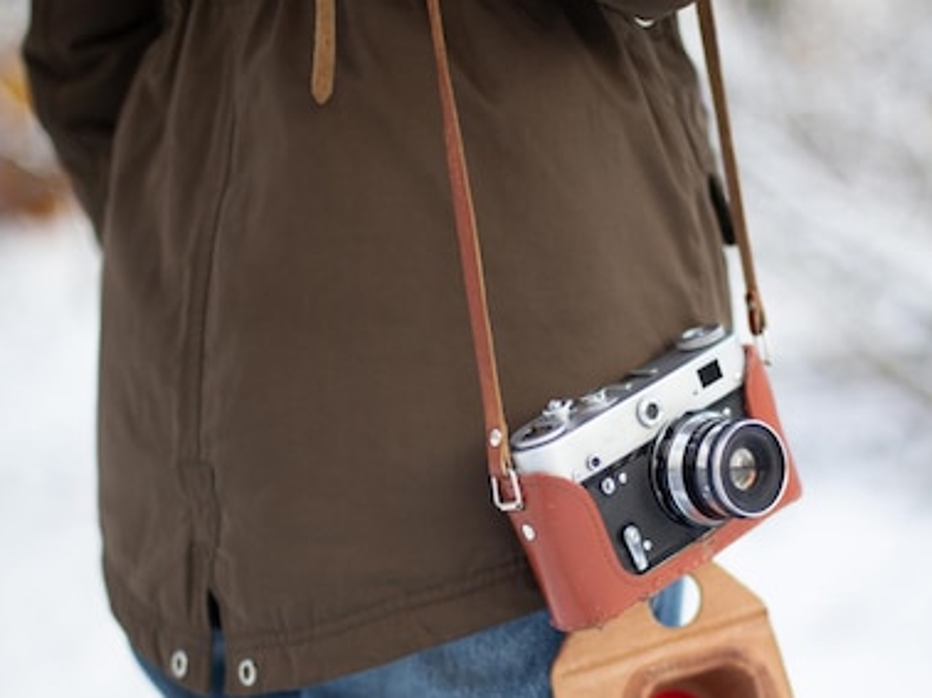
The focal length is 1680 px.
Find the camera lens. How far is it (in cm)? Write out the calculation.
Location: (721, 469)
Edge pixels: (657, 469), (785, 467)
Size in pixels = sqrt((785 - 657)^2 + (469 - 467)^2) = 128 px
Actual size: about 6.3 cm
Depth = focal length * actual size / size in pixels = 1680 * 6.3 / 128 = 82.7 cm
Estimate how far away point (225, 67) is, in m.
0.85
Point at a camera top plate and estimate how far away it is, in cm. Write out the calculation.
Location: (632, 408)
Edge pixels: (516, 467), (740, 349)
Size in pixels = sqrt((740 - 516)^2 + (467 - 349)^2) = 253 px
Actual size: about 12.4 cm
Depth = focal length * actual size / size in pixels = 1680 * 12.4 / 253 = 82.3 cm
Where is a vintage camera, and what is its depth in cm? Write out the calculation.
Location: (664, 450)
Edge pixels: (521, 474), (777, 432)
Size in pixels = sqrt((777 - 521)^2 + (474 - 432)^2) = 259 px
Actual size: about 12.8 cm
Depth = focal length * actual size / size in pixels = 1680 * 12.8 / 259 = 83.0 cm
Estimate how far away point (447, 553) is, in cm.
82.1
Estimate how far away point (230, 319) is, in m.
0.83
